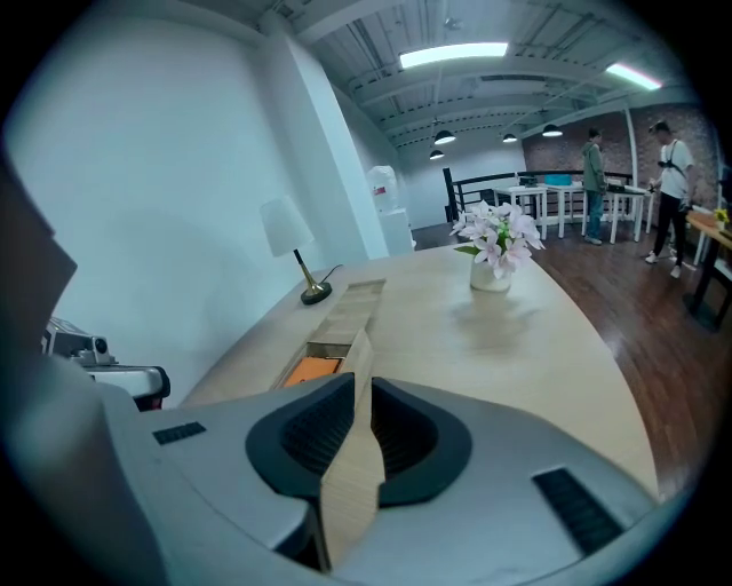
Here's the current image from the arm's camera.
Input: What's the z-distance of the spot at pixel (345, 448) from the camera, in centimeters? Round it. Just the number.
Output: 20
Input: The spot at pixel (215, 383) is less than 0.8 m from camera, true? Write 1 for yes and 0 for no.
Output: 1
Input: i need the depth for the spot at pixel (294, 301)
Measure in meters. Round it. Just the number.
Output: 0.72
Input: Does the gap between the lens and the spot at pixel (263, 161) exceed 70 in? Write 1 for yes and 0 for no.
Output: 0
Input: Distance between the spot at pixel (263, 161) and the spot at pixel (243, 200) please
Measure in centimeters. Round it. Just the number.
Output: 29
